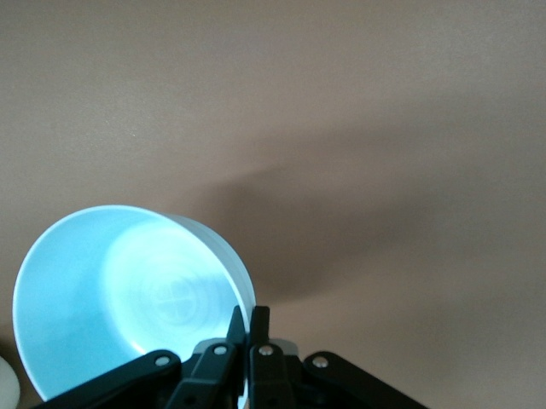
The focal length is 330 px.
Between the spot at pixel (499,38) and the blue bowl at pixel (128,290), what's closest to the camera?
the blue bowl at pixel (128,290)

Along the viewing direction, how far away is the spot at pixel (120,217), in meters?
approx. 0.161 m

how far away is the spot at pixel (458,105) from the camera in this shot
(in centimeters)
approx. 27.3 cm

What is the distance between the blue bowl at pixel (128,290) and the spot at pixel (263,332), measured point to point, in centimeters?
approx. 9.3 cm

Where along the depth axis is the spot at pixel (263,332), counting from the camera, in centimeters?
approx. 13.2 cm

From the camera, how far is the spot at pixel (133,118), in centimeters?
approx. 26.9 cm

